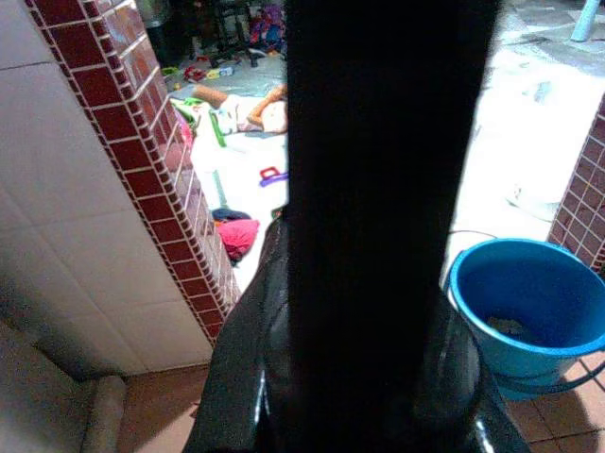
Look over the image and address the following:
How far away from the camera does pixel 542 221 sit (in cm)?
115.2

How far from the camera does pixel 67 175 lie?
0.588 meters

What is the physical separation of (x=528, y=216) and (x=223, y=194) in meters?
0.988

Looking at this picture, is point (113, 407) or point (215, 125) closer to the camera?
point (113, 407)

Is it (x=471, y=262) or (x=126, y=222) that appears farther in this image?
(x=471, y=262)

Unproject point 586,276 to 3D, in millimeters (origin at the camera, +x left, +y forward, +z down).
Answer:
(-544, 739, 103)

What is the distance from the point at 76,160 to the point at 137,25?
0.228m

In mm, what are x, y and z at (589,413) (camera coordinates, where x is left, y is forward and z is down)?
(-580, 782, 389)

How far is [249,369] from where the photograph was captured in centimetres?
6.1

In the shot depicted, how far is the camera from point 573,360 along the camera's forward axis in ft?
2.100

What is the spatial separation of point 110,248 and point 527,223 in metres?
1.123

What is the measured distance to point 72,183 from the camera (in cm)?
59.7

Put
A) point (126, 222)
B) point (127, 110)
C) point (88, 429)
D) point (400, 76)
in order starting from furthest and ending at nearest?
point (88, 429), point (126, 222), point (127, 110), point (400, 76)

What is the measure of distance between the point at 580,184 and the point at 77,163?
41.60 inches

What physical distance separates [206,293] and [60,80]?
0.442 metres

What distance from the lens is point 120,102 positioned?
520mm

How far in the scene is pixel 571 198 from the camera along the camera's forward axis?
0.952 metres

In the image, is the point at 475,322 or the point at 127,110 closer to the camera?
the point at 127,110

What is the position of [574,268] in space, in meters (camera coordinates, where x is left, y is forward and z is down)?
(-0.532, 0.754, 0.089)

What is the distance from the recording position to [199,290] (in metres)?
0.761

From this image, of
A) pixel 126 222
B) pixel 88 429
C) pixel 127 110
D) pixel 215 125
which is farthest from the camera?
pixel 215 125

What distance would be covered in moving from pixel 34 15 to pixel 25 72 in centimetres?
7.6

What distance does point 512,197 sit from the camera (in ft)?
4.070
